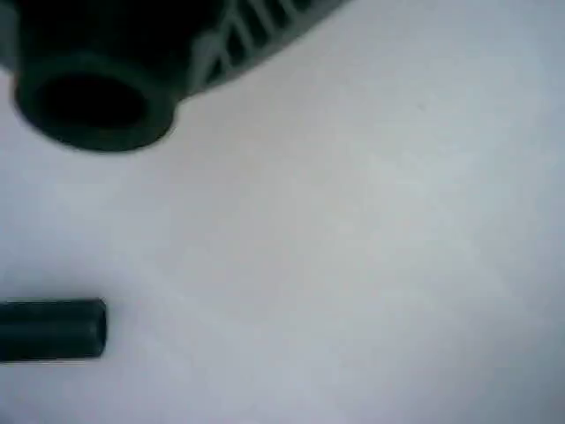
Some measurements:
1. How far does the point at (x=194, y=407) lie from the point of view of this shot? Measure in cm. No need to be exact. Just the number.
19
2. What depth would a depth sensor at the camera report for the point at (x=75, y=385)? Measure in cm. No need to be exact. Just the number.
19
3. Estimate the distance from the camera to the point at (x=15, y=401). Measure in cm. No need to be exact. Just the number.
19
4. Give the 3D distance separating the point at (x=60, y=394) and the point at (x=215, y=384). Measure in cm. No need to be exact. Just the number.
7
